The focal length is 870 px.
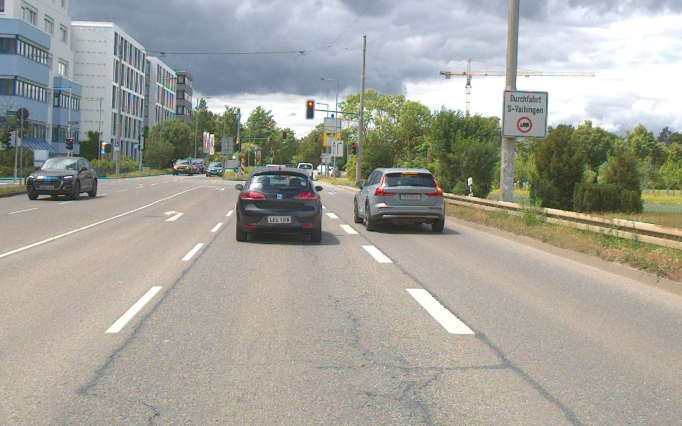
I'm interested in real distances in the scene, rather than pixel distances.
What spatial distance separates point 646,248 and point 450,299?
5.03 m

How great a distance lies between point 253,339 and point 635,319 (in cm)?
413

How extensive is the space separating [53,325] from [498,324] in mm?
4325

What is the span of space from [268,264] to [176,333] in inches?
214

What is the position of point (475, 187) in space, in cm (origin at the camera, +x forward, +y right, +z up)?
(2826, 436, 78)

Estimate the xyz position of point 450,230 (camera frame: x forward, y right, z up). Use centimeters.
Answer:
(2160, 270, -41)

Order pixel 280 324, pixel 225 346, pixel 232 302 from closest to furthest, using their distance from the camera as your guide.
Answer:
pixel 225 346, pixel 280 324, pixel 232 302

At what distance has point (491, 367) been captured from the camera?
699 cm

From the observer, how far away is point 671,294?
11031 mm

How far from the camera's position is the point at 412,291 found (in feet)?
35.4

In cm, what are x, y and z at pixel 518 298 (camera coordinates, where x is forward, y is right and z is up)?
(1051, 213, -97)

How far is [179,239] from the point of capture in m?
17.8

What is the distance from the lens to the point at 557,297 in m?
10.7

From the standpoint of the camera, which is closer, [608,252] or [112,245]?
[608,252]

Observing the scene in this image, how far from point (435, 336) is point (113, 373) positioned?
3.03 meters

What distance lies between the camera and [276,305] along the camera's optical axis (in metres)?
9.58

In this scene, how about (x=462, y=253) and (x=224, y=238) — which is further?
(x=224, y=238)

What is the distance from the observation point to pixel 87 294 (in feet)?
33.3

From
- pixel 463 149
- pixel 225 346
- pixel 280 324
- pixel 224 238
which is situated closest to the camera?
pixel 225 346

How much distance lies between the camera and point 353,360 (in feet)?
23.1

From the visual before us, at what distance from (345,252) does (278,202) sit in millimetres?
1771

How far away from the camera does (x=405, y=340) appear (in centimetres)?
784

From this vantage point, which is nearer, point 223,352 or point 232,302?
point 223,352
